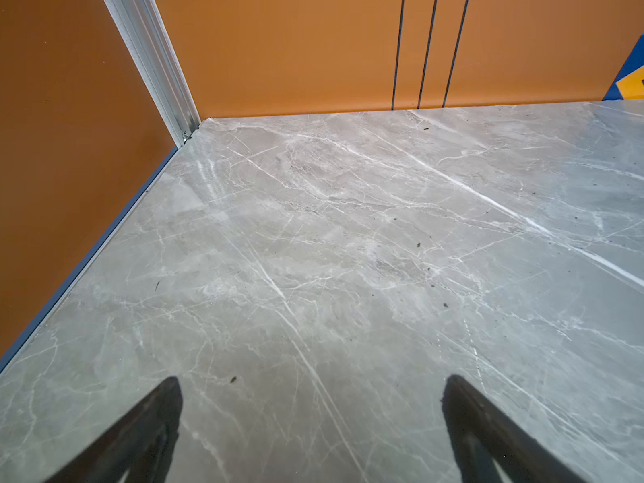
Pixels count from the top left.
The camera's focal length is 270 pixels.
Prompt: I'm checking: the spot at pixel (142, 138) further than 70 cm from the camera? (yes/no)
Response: no

